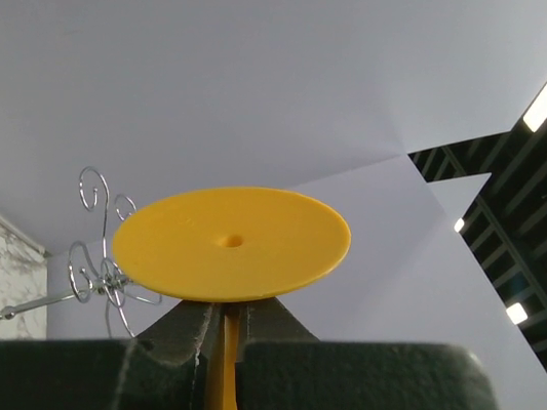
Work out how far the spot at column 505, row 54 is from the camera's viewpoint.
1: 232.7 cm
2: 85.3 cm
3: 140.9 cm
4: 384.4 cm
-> 2: 85.3 cm
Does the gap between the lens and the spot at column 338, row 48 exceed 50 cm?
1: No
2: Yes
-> 2: Yes
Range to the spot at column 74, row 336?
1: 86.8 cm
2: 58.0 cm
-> 1: 86.8 cm
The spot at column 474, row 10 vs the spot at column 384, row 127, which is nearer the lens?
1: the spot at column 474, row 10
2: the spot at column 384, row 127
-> 1: the spot at column 474, row 10
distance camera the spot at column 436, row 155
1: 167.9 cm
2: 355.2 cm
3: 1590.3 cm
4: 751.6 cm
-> 2: 355.2 cm
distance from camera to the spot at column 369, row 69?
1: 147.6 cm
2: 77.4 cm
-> 2: 77.4 cm
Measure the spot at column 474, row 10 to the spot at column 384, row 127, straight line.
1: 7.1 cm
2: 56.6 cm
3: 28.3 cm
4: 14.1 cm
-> 3: 28.3 cm
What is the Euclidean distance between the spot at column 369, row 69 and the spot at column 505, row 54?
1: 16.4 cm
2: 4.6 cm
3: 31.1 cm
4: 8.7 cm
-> 3: 31.1 cm
